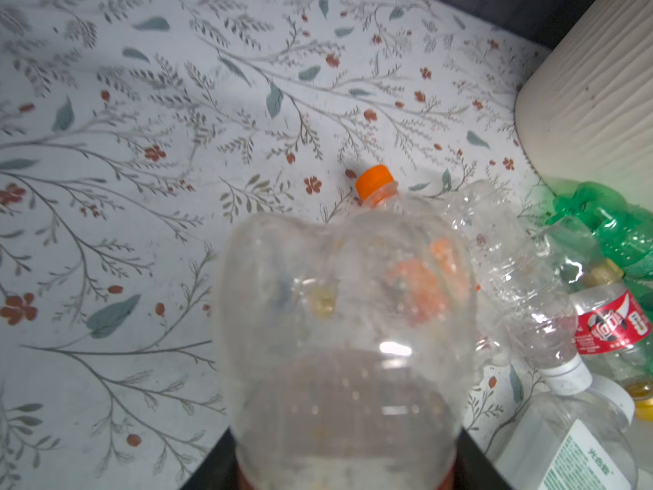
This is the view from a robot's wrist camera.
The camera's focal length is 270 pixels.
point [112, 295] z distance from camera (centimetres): 19
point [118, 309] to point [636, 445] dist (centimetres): 40
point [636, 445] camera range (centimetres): 20
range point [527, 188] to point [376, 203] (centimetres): 22
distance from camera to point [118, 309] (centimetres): 19
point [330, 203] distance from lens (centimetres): 25
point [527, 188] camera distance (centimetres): 30
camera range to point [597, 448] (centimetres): 18
